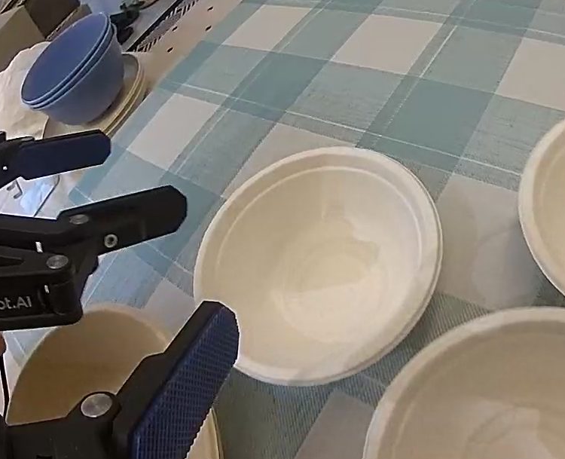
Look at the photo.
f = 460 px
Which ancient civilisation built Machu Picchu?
Machu Picchu was built by the Inca.
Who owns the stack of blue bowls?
The photo can't tell me that.
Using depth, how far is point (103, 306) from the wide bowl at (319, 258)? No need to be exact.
6 inches.
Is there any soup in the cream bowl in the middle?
No, it's empty.
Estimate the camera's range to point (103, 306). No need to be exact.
11 inches.
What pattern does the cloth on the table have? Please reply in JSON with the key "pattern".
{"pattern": "checked"}
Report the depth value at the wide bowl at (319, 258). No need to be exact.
11 inches.
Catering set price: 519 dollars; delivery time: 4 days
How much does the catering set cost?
519 dollars
